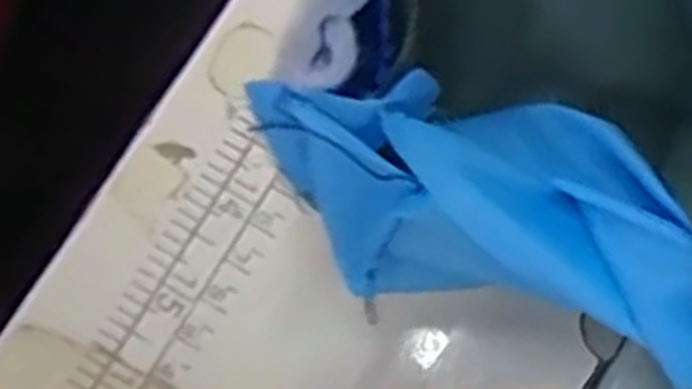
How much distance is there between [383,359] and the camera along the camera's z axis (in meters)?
0.24

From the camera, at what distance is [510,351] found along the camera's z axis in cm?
23.8

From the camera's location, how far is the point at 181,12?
447 millimetres

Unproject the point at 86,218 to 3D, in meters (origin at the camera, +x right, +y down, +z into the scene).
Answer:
(-0.059, 0.006, 0.260)

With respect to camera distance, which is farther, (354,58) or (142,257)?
(142,257)

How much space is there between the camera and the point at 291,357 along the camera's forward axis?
245mm

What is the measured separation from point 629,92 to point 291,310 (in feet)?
0.29

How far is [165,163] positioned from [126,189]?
0.035ft

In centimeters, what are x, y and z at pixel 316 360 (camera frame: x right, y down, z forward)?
(-0.6, 3.7, 24.5)

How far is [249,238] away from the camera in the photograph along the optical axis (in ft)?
0.83

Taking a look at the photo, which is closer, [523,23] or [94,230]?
[523,23]

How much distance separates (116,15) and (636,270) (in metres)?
0.30

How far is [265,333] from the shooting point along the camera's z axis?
0.25m

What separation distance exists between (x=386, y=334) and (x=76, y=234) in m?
0.07

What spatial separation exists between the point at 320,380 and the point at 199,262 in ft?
0.13

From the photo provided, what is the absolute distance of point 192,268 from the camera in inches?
9.93

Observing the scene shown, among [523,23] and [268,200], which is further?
[268,200]

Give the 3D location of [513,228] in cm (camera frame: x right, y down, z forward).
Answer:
(2.9, 0.6, 18.8)

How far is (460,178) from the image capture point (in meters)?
0.18

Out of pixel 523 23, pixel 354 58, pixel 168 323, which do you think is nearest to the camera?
pixel 354 58

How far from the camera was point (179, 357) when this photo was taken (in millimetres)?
247

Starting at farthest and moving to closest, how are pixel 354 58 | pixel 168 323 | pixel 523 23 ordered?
pixel 168 323 → pixel 523 23 → pixel 354 58
